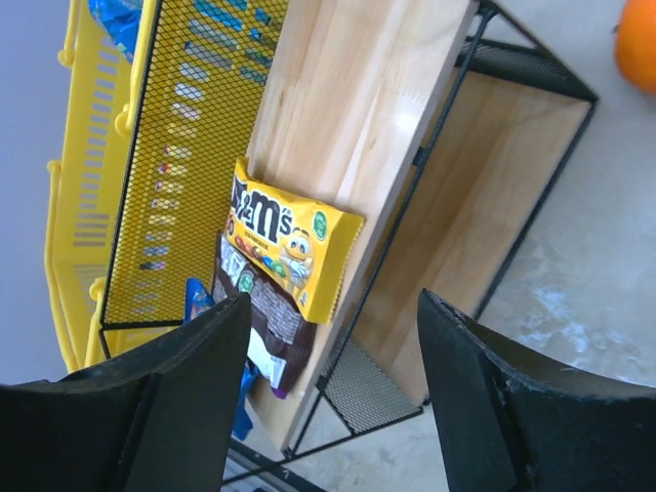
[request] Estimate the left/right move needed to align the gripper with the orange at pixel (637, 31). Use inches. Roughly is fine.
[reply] right 6 in
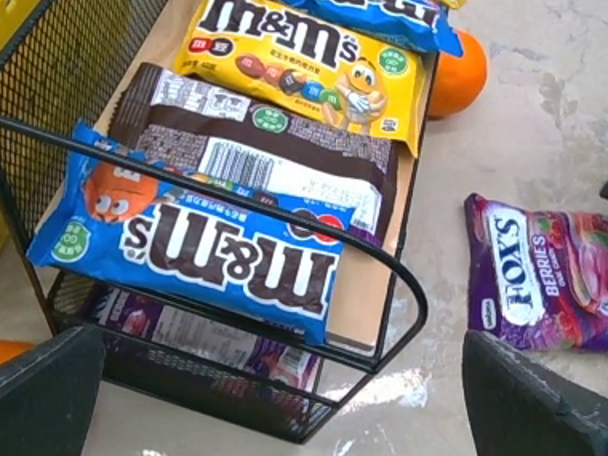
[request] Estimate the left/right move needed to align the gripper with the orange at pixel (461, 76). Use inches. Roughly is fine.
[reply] right 5 in
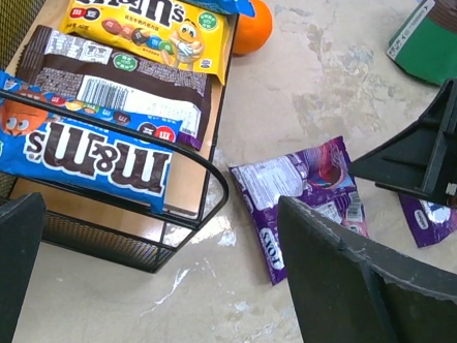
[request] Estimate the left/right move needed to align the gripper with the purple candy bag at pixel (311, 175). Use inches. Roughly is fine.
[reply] right 6 in
